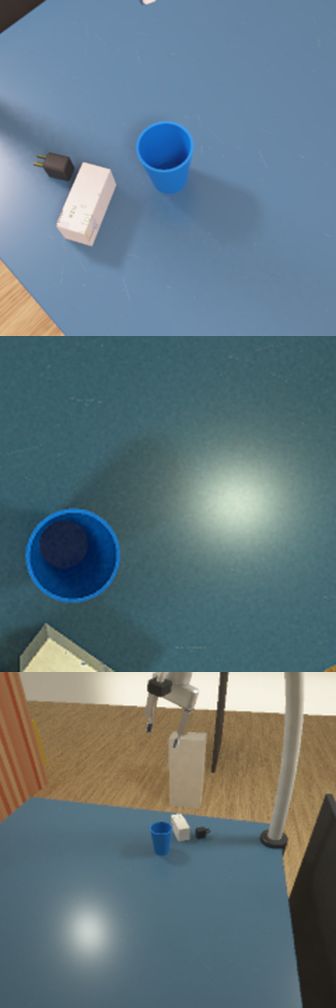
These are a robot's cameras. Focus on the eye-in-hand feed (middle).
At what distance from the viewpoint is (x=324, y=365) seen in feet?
1.792

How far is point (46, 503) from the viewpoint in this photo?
473 millimetres

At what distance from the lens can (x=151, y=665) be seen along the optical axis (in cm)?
50.4

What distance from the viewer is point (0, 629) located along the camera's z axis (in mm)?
464

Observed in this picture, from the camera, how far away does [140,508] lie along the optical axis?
0.497 m

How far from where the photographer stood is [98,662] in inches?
18.91
